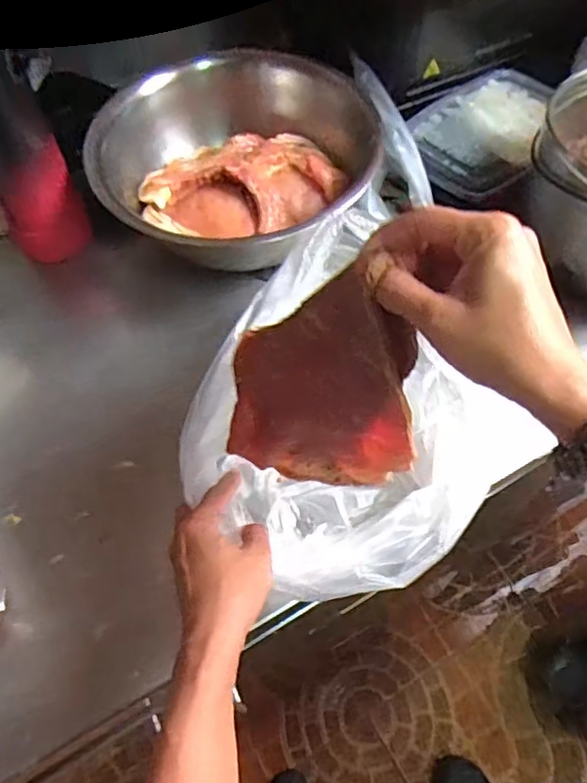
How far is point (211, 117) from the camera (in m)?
0.536
